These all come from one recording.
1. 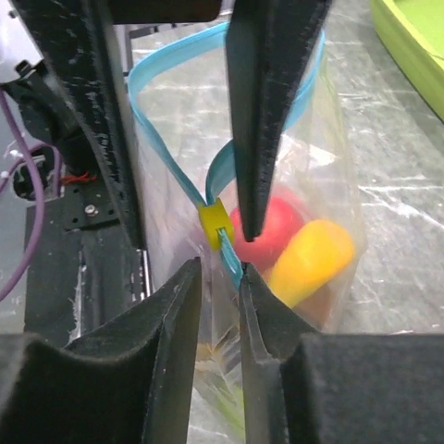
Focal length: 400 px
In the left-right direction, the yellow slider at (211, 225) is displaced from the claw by 0.3 centimetres left.
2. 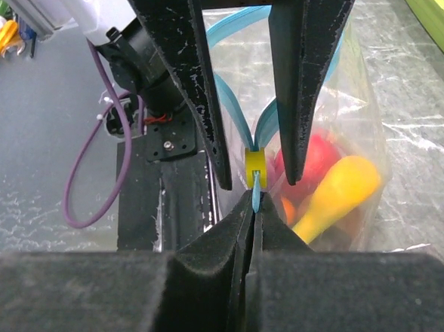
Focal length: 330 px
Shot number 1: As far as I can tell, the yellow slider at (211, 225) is 15.6 centimetres from the camera.
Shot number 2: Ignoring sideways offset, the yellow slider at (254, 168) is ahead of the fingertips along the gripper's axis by 0.6 centimetres.
